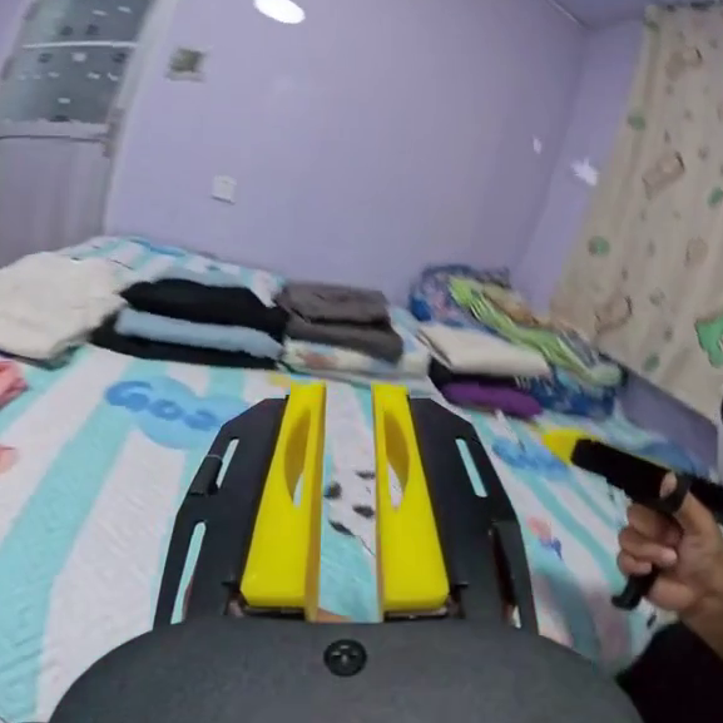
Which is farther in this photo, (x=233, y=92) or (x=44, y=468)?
(x=233, y=92)

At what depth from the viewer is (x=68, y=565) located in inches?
8.08

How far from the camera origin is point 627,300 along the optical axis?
128.3 cm

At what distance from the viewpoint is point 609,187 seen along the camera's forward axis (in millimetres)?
1418

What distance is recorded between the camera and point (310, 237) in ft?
5.903

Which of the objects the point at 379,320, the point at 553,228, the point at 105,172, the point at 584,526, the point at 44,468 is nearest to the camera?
the point at 44,468

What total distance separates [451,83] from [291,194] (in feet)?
3.658

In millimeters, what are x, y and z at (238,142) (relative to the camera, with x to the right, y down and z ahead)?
(-606, -1107, 1523)

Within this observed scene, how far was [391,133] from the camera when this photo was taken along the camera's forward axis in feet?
5.471

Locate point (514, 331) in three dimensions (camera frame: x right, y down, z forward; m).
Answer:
(0.603, -0.124, 1.320)

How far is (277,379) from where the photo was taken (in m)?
0.712

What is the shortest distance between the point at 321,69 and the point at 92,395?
1.855 m

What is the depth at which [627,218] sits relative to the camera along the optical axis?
51.81 inches

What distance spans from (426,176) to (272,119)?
87.1 centimetres

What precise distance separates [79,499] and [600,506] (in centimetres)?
93.8

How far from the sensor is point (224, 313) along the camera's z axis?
0.709 metres

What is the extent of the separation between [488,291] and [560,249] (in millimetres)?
563

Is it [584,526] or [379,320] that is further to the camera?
[379,320]

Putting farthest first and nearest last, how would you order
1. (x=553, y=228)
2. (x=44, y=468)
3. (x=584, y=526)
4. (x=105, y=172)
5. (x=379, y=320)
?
(x=553, y=228), (x=105, y=172), (x=379, y=320), (x=584, y=526), (x=44, y=468)

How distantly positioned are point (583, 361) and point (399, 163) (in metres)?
1.352

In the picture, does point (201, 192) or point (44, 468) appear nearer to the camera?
point (44, 468)

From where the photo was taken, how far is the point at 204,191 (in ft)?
5.192

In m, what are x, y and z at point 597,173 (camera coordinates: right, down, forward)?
(1.302, -1.062, 1.557)
